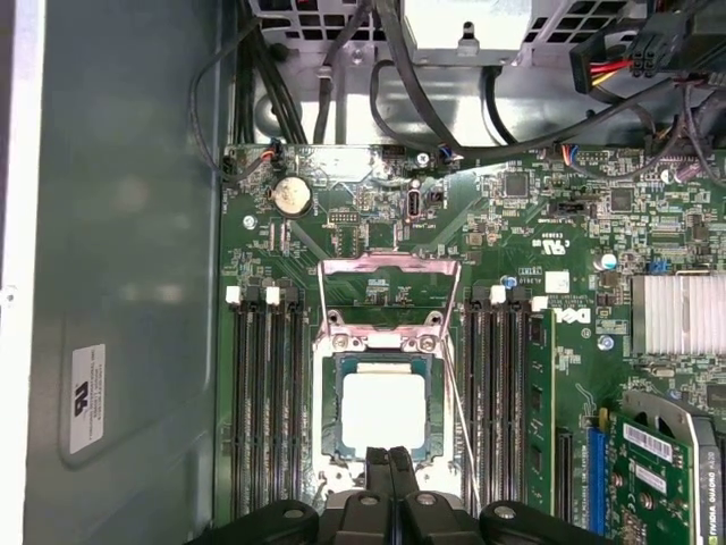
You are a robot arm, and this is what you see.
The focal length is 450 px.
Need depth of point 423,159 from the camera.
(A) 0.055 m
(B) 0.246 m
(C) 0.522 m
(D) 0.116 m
B
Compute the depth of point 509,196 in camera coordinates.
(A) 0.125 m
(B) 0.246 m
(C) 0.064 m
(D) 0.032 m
B
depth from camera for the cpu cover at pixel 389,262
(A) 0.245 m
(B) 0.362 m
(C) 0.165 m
A
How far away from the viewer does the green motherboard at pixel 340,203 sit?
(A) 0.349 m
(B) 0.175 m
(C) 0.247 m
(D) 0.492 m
C
